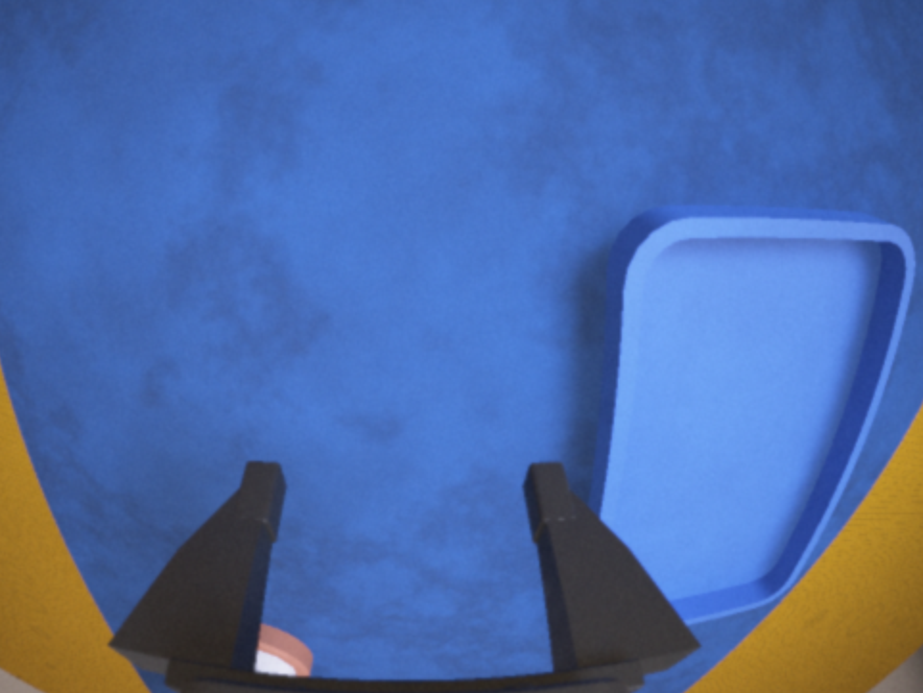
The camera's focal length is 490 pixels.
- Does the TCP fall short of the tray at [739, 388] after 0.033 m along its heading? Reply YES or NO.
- YES.
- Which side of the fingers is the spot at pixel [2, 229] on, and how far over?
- Left 0.218 m.
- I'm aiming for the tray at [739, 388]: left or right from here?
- Right.
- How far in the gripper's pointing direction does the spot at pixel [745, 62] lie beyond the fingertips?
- 0.111 m.
